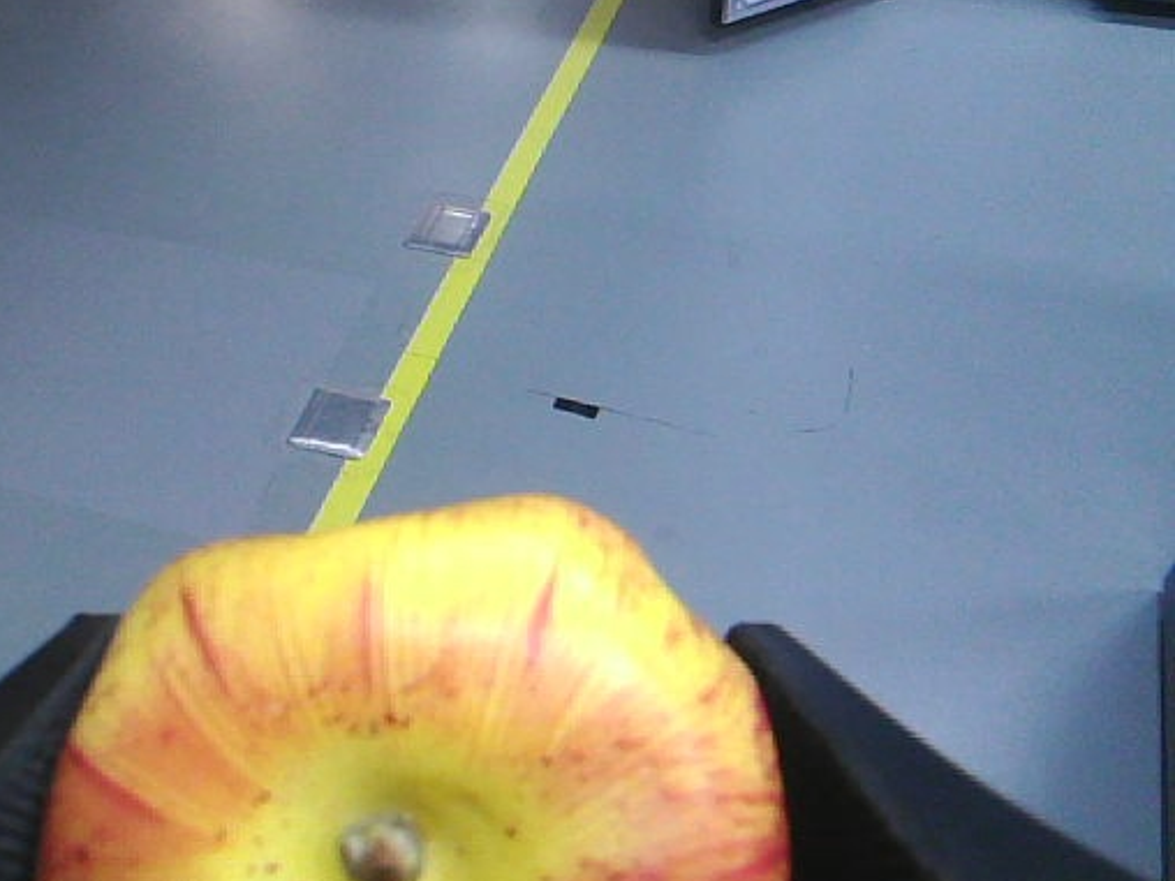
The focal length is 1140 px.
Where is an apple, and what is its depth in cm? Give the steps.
Position in the image: (431, 759)
Edges: (63, 752), (773, 752)
Apparent size = 773 - 63 = 710 px
Real size: about 6.1 cm
Depth = focal length * real size / apparent size = 1140 * 6.1 / 710 = 9.8 cm
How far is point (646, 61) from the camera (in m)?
2.179
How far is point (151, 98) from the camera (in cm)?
226.0
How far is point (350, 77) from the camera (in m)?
2.246
